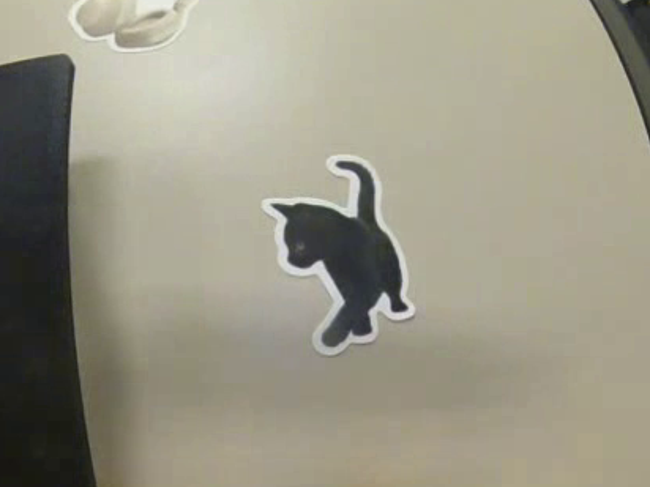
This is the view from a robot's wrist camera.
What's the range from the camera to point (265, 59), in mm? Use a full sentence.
Point (265, 59) appears at a camera distance of 147 mm.
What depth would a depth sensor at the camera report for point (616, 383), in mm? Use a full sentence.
The distance between the lens and point (616, 383) is 145 mm.
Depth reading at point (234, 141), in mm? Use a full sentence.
The depth at point (234, 141) is 139 mm.
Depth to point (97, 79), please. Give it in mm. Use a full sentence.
From where the picture was taken, point (97, 79) is about 138 mm away.
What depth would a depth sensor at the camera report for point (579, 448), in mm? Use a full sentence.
Looking through the camera, point (579, 448) is about 139 mm away.
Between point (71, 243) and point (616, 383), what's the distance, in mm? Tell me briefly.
Straight-line distance, point (71, 243) to point (616, 383): 179 mm.
